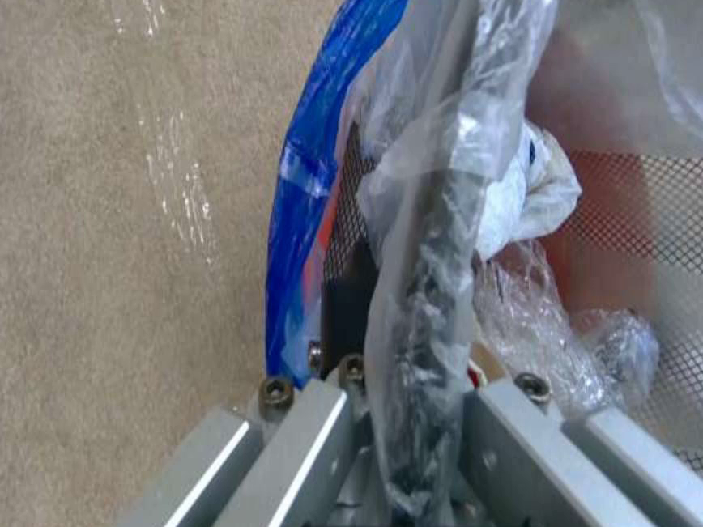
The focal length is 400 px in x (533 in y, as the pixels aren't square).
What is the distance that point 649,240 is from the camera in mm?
208

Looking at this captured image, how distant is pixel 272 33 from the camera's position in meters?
0.39

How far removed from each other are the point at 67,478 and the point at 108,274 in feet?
0.40

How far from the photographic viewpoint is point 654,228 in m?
0.20

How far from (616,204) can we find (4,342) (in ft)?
1.36

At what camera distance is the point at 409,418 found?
3.39 inches

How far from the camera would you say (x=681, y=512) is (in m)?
0.06

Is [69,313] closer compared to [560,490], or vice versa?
[560,490]

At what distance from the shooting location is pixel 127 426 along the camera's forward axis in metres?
0.31

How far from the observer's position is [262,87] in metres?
0.38

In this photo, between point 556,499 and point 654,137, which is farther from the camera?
point 654,137

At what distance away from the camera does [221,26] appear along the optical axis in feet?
1.20

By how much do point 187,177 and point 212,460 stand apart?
1.012ft

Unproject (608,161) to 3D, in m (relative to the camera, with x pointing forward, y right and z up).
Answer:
(0.207, 0.132, 0.039)

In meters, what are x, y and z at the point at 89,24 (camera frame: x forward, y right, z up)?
(0.322, -0.220, 0.150)

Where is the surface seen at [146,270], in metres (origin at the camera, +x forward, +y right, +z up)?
(0.326, -0.173, -0.005)

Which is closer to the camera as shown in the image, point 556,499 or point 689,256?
point 556,499

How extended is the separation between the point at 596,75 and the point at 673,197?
66 mm

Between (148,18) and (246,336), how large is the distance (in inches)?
8.99

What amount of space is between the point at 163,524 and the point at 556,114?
0.21 m

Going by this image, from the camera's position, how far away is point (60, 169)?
0.31 metres

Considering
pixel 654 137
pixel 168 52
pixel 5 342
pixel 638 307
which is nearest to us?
pixel 654 137

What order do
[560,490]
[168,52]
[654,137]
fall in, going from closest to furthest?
[560,490]
[654,137]
[168,52]
